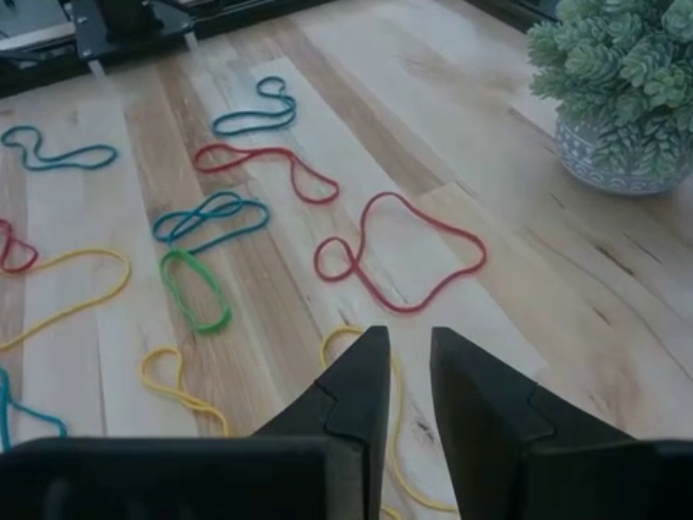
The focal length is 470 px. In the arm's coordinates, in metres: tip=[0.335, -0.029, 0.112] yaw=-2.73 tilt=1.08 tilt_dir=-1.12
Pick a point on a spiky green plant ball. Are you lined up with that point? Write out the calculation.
Spiky green plant ball: at (692, 72)
Where the gripper would land if lowered straight down: (413, 498)
Gap right in the picture ≈ 0.145 m
Gap up in the picture ≈ 0.156 m
Picture right, in the arm's axes = (cos(yaw), sin(yaw)) = (cos(-2.73), sin(-2.73)) = (-0.916, -0.400)
Picture up, in the arm's axes = (-sin(yaw), cos(yaw)) = (0.400, -0.916)
Move = gap right × picture right + gap up × picture up = 0.145 × (-0.916, -0.400) + 0.156 × (0.400, -0.916) = (-0.070, -0.201) m
Goal = tip + move = (0.335, -0.029) + (-0.070, -0.201) = (0.265, -0.230) m
Distance to move = √((-0.070)² + (-0.201)²) = 0.213 m
Lined up (within 0.02 m)? 0.213 ≥ 0.02, so no
